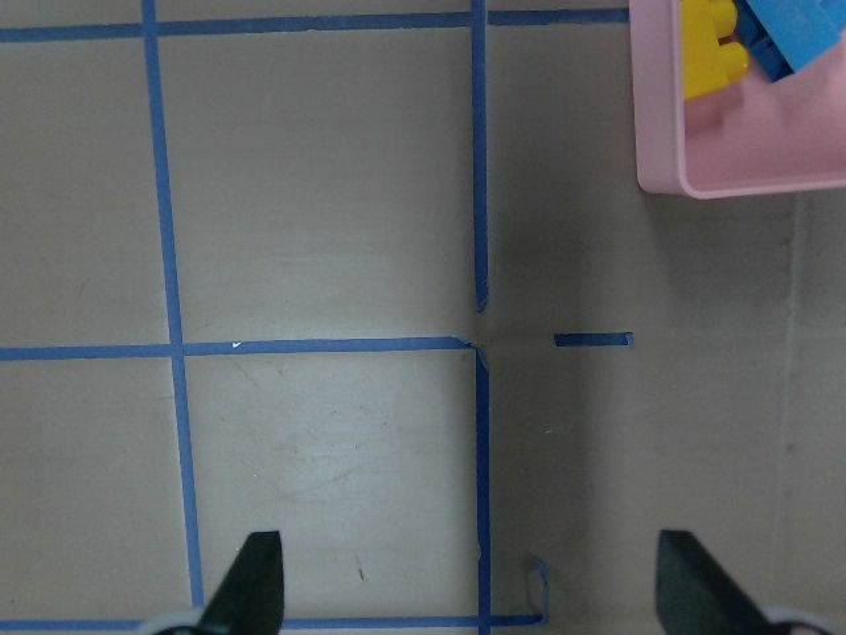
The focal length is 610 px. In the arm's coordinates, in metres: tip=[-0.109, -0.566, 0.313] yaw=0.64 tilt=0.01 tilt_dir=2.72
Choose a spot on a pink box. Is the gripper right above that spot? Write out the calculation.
Pink box: at (754, 138)
Where the gripper would land: (447, 349)
Error right in the picture ≈ 0.230 m
Error up in the picture ≈ 0.155 m
Picture right, in the arm's axes = (cos(yaw), sin(yaw)) = (cos(0.64), sin(0.64)) = (0.802, 0.597)
Picture up, in the arm's axes = (-sin(yaw), cos(yaw)) = (-0.597, 0.802)
Move = error right × picture right + error up × picture up = 0.230 × (0.802, 0.597) + 0.155 × (-0.597, 0.802) = (0.092, 0.262) m
New position = tip + move = (-0.109, -0.566) + (0.092, 0.262) = (-0.017, -0.304) m
Length of the move = √(0.092² + 0.262²) = 0.278 m
Lined up (within 0.02 m)? 0.278 ≥ 0.02, so no
